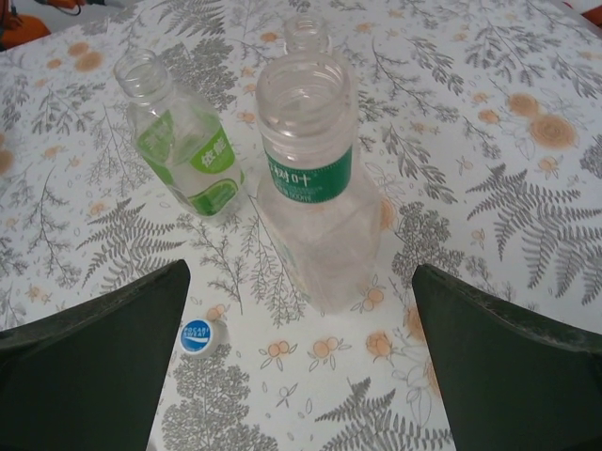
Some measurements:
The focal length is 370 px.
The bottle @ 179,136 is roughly 6.3 cm across.
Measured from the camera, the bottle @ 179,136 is 25.5 cm away.
